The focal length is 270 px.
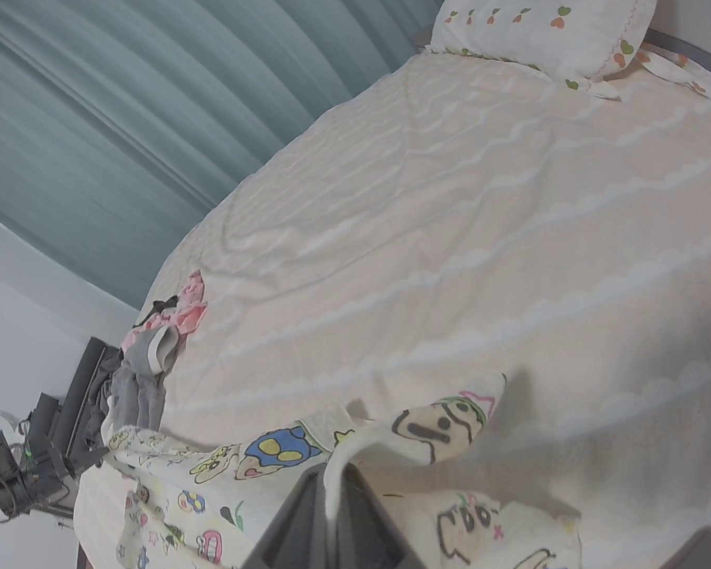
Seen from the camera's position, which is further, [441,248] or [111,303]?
[111,303]

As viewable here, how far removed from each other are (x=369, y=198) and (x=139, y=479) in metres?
0.56

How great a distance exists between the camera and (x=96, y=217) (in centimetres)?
138.6

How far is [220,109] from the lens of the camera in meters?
1.09

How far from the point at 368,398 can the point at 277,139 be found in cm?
138.2

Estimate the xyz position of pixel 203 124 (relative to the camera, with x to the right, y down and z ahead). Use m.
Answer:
(-0.722, -0.822, 1.134)

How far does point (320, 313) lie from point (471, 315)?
16.3cm

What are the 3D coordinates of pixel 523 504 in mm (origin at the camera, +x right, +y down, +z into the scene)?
(100, 118, 109)

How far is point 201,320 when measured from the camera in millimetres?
513

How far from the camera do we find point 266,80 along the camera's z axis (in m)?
1.03

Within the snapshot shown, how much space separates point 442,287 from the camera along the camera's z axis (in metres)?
0.23

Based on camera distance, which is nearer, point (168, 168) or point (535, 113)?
point (535, 113)

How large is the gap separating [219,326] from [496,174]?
18.37 inches

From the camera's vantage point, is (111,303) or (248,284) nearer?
(248,284)

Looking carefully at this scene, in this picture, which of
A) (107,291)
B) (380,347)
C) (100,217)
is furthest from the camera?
(107,291)

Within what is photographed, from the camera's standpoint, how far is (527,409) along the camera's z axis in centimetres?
14.3

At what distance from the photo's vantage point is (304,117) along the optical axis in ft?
3.89

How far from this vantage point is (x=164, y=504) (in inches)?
9.52

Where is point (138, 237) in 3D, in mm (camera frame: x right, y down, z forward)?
(-1531, -389, 1575)

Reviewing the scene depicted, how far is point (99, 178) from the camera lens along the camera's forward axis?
119.5cm

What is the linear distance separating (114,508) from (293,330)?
2.057 feet

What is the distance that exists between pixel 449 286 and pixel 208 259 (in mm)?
716

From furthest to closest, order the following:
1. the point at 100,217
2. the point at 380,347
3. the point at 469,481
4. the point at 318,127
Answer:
the point at 100,217 → the point at 318,127 → the point at 380,347 → the point at 469,481
